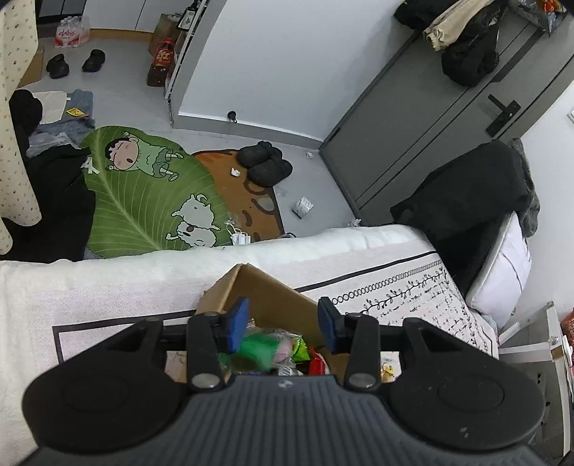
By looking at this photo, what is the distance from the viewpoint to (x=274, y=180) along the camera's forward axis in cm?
116.4

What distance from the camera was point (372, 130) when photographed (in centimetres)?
129.0

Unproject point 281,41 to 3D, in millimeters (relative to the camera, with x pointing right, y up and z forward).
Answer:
(-14, 831, 892)

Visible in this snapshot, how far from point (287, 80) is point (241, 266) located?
3.763 feet

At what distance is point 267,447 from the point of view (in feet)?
0.130

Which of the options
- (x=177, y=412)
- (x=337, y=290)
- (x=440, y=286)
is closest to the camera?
(x=177, y=412)

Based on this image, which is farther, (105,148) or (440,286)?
(105,148)

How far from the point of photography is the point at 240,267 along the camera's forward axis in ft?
0.771

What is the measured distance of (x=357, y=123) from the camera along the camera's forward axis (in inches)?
53.47

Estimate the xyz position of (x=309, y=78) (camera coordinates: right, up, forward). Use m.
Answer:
(0.119, 0.776, 1.115)

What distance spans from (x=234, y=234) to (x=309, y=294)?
60.3 centimetres

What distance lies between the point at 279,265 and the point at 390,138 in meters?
1.138

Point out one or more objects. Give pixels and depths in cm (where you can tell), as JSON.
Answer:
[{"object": "open cardboard box", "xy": [258, 283], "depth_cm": 24.6}, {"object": "dark coat", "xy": [466, 200], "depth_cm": 52.7}, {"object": "green packet", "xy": [259, 349]}, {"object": "green leaf rug", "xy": [144, 200], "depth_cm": 79.7}]

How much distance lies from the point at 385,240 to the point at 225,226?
577mm

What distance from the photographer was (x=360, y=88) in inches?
49.40

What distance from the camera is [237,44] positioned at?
84.8 centimetres

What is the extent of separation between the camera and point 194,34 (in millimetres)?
864

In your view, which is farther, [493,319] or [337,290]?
[493,319]
